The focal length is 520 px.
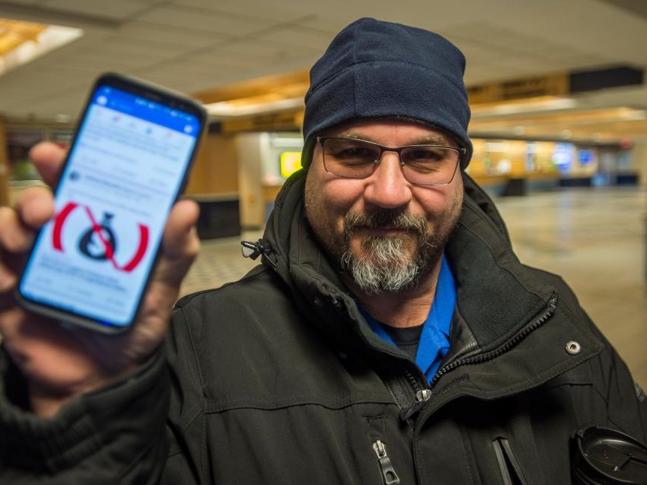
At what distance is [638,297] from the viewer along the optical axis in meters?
6.25

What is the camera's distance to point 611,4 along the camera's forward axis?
4.34m

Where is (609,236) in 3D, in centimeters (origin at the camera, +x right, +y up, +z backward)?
(592, 12, -1095)

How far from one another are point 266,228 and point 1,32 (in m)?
6.27

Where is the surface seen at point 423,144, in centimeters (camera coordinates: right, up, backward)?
(22, 21, -114)

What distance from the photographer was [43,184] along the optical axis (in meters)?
0.67

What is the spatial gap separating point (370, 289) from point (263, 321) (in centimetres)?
25

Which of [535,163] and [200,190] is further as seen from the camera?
[535,163]

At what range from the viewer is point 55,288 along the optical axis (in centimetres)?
64

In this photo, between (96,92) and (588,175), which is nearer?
(96,92)

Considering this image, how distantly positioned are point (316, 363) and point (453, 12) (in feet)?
14.0

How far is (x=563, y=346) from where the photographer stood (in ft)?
3.48

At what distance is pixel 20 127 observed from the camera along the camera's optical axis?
42.3 ft

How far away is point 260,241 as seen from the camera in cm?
122

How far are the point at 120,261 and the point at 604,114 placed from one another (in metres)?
17.1

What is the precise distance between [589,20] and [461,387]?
4989 mm

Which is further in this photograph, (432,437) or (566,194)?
(566,194)

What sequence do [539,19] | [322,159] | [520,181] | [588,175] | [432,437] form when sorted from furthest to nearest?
[588,175] > [520,181] > [539,19] > [322,159] > [432,437]

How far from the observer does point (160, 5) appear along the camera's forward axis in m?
4.25

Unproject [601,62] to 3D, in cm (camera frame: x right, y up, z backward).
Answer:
(396, 258, -754)

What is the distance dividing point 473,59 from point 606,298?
344 centimetres

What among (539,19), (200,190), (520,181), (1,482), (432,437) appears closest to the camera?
(1,482)

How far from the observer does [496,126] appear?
58.2 ft
